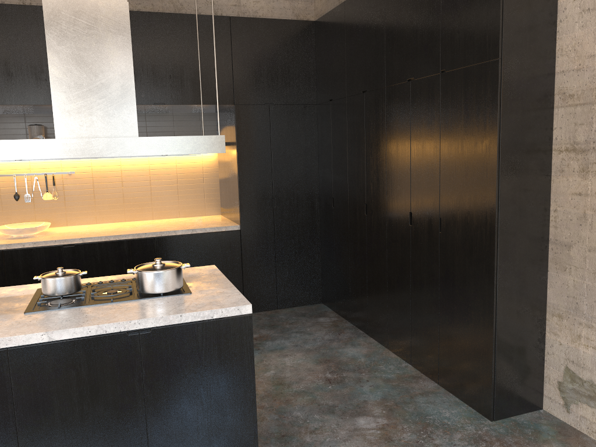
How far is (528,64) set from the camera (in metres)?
2.95

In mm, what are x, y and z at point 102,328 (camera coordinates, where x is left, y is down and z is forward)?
(888, 477, 2341)

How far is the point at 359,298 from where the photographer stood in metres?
4.83

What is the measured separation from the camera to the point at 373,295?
4567mm

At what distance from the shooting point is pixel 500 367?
3.16 metres

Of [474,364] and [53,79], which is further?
[474,364]

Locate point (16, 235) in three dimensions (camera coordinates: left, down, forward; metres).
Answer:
(2.76, 0.12, 5.06)

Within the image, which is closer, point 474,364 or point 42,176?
point 474,364

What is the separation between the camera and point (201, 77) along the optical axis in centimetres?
502

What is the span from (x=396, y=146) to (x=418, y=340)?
1500 mm

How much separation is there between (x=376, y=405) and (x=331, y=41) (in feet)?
11.0

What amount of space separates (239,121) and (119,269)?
6.13ft

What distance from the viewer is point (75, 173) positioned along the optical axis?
5.68 m

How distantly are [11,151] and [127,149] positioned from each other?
1.62 feet

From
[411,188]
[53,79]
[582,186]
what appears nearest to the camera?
[53,79]

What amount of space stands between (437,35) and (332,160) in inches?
77.7

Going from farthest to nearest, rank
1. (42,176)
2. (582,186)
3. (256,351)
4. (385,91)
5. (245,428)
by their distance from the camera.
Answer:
(42,176) > (256,351) > (385,91) > (582,186) > (245,428)

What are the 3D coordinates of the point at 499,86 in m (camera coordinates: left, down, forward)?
(-1.14, -0.77, 2.91)

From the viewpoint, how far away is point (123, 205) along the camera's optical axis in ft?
19.3

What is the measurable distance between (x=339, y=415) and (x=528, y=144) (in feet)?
6.69

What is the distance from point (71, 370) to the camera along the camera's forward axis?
2.32 meters

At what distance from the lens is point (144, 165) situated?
591 cm
